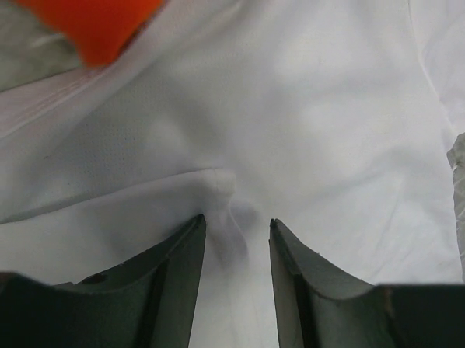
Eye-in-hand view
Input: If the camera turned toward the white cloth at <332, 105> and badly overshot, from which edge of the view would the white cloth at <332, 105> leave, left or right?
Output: Left.
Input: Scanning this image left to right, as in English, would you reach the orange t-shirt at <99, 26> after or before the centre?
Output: Before.
